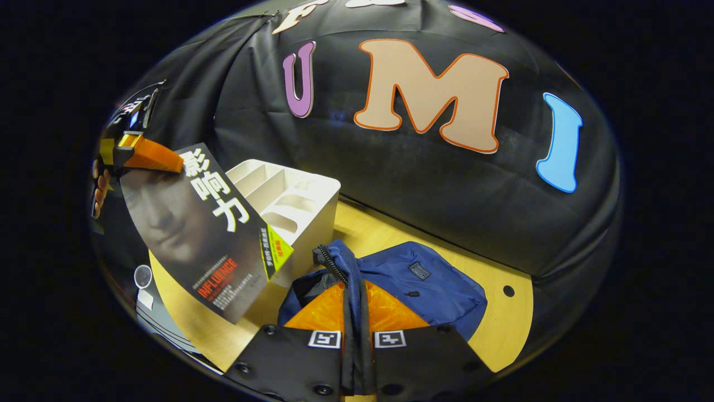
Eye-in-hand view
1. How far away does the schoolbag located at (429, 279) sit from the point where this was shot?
approx. 13.2 inches
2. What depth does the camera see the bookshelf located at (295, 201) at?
approx. 15.1 inches
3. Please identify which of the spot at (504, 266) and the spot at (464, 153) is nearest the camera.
the spot at (464, 153)
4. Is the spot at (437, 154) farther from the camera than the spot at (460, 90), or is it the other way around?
the spot at (437, 154)
